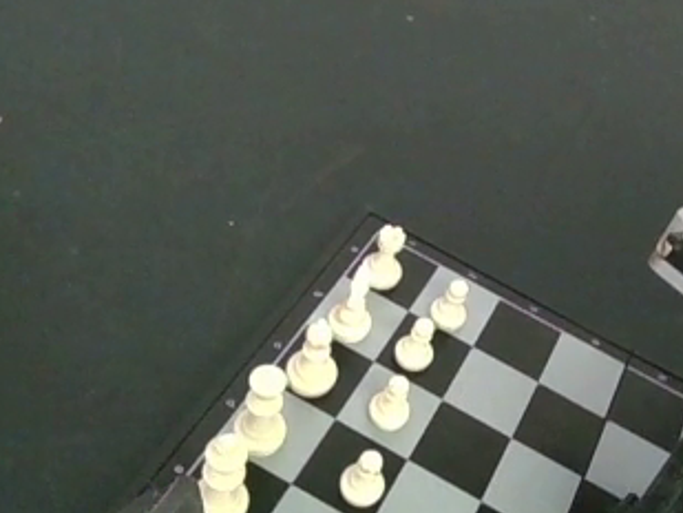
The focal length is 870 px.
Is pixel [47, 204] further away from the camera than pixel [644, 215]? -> nope
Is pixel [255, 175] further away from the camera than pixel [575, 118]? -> nope
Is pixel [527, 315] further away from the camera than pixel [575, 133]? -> nope
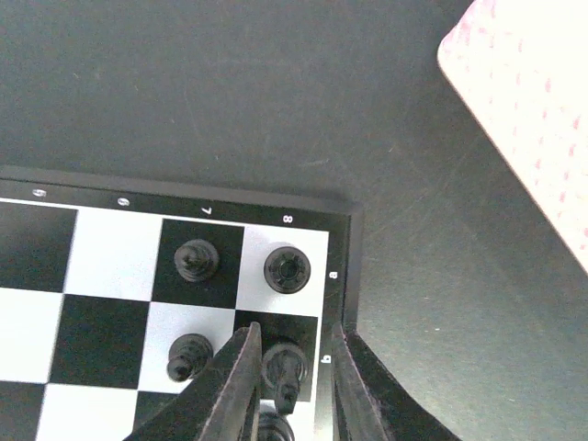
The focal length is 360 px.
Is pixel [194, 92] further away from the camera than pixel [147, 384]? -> yep
